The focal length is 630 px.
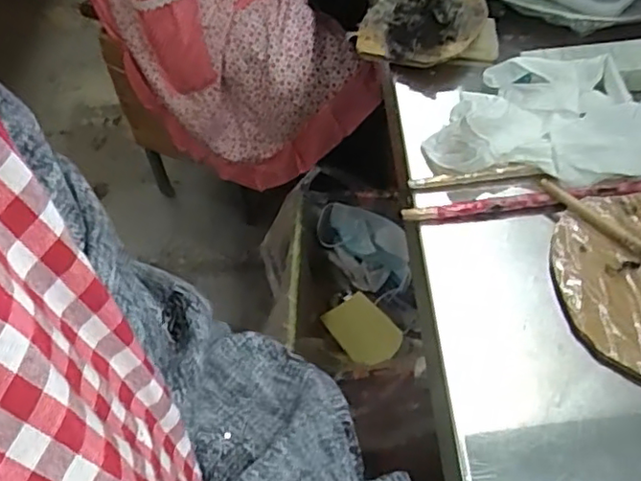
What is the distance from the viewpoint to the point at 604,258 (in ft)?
1.400

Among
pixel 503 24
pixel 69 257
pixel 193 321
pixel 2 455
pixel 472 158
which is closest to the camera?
pixel 2 455

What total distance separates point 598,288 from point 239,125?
75.5 cm

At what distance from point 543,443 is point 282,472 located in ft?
2.592

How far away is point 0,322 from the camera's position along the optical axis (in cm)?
15.0

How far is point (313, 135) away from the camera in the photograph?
0.992 metres

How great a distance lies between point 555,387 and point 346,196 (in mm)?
594

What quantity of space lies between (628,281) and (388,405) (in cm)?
42.2

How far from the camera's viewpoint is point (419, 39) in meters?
0.559

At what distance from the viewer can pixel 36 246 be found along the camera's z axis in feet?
0.579

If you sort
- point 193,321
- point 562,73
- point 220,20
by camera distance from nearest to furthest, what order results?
point 193,321, point 562,73, point 220,20

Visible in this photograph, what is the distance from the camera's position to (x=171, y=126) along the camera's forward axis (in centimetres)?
119.8

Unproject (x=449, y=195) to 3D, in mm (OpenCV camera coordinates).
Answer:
(97, -34, 477)

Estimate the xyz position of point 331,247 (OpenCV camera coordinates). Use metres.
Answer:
(0.016, 0.011, 0.954)

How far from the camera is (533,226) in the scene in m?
0.456

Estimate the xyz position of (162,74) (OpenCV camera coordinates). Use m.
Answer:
(-0.264, -0.278, 1.040)

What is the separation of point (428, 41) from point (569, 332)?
0.287m

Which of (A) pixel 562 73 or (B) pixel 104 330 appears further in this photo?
(A) pixel 562 73

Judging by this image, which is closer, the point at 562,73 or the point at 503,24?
the point at 562,73

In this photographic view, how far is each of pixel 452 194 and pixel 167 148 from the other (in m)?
0.893

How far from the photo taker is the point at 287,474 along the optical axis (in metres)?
0.275

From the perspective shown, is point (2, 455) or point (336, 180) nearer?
point (2, 455)

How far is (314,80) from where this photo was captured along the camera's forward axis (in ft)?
3.005
